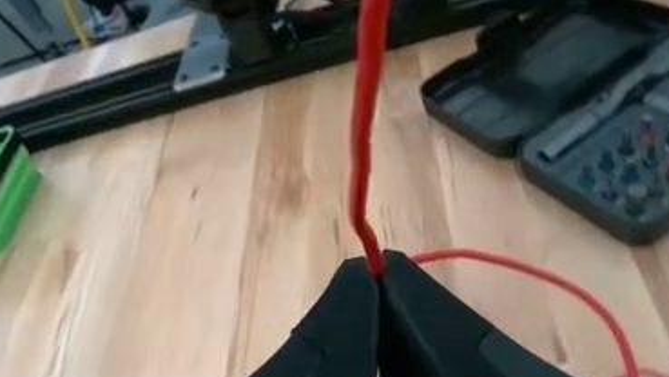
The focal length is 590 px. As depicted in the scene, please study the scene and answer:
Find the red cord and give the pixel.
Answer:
(367, 238)

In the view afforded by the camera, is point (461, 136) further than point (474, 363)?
Yes

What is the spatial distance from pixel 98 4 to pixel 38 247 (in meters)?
2.17

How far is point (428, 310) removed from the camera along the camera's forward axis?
81 mm

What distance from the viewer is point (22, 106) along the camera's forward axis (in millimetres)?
608

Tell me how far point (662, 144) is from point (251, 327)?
0.821 ft

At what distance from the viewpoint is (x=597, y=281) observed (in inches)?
11.61

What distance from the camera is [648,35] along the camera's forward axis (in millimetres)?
393

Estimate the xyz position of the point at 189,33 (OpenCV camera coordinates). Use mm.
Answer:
(-156, -166, 625)

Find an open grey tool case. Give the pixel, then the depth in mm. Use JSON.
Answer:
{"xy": [630, 98], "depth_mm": 341}

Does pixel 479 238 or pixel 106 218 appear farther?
pixel 106 218

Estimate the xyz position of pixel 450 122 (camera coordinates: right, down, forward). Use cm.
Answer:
(7.8, -4.5, 39.8)

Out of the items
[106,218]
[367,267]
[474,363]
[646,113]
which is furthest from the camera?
[106,218]

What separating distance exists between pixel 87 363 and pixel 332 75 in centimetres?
28.6

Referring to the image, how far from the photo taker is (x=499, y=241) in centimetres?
33.0

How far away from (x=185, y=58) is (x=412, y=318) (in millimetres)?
507

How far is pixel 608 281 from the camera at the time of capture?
0.959 ft

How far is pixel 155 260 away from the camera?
1.345ft

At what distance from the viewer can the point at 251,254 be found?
1.261 feet
